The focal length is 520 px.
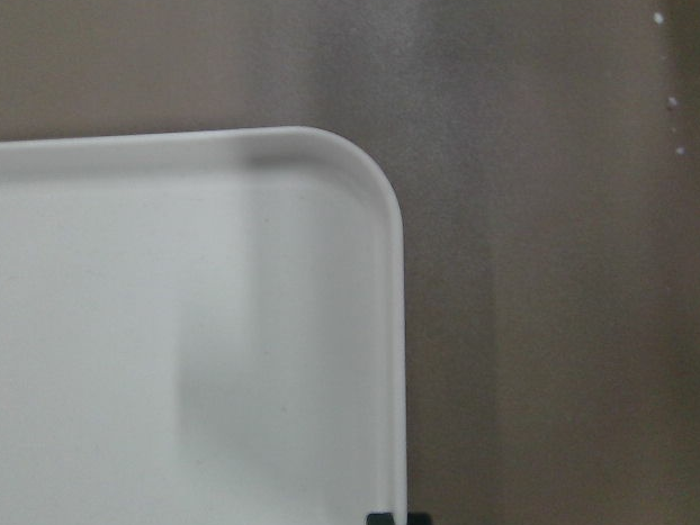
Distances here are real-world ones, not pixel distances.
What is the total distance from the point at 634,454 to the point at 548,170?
9.2cm

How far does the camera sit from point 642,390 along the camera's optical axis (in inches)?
6.26

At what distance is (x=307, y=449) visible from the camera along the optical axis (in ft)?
0.556

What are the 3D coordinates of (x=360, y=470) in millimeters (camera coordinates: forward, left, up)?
(167, -3, -67)

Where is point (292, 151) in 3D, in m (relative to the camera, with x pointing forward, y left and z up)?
(0.176, 0.020, 0.038)

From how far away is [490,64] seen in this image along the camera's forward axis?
0.179 meters

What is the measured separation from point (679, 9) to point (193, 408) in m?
0.213

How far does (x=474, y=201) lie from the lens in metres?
0.173

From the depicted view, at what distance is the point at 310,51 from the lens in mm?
187

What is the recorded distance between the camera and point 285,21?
0.190 metres

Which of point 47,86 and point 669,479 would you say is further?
point 47,86

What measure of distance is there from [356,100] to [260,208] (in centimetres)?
5.1

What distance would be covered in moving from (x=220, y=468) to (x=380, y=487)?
0.173 ft

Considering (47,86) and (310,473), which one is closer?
(310,473)

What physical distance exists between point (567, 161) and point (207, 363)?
5.41 inches

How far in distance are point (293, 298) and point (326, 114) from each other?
0.215 ft

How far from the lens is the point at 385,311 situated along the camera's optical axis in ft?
0.563

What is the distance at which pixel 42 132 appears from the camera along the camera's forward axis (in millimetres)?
194

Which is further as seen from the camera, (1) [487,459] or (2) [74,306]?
(2) [74,306]

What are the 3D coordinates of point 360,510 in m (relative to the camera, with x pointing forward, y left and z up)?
(0.166, -0.003, -0.079)

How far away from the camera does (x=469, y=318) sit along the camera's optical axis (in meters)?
0.168
